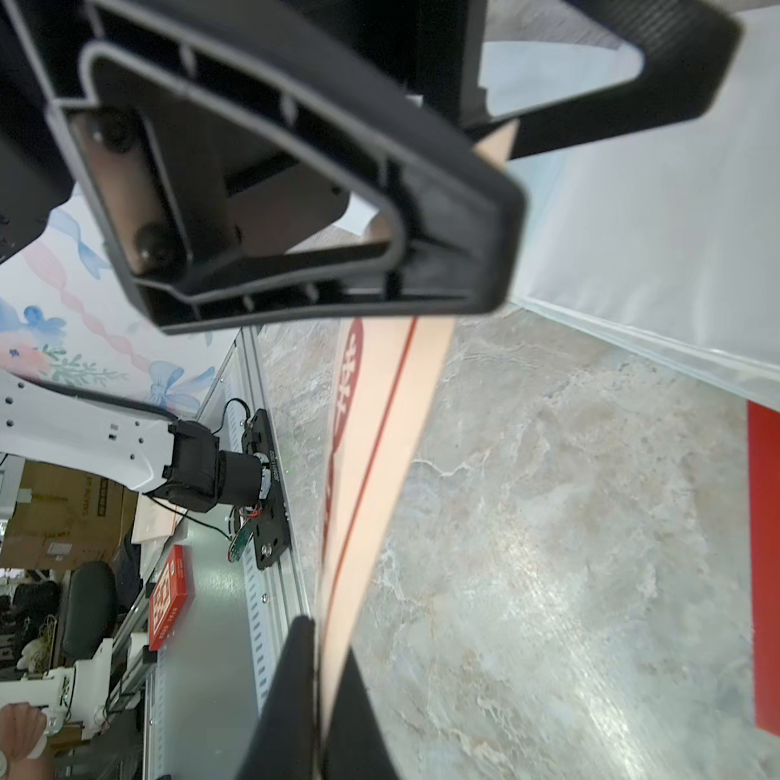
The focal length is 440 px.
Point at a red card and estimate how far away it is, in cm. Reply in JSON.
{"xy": [168, 594], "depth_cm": 76.0}
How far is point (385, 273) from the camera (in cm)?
6.7
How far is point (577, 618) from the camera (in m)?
0.23
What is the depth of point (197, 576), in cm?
71.6
